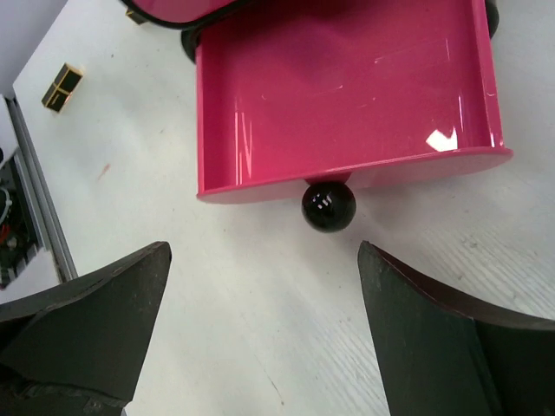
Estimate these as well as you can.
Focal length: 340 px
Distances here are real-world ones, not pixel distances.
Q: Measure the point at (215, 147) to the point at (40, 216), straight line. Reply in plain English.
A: Somewhere around 41.3 cm.
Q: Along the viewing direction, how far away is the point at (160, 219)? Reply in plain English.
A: I'd say 36.8 cm.
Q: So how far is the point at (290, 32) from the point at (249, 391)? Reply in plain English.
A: It's about 27.2 cm.
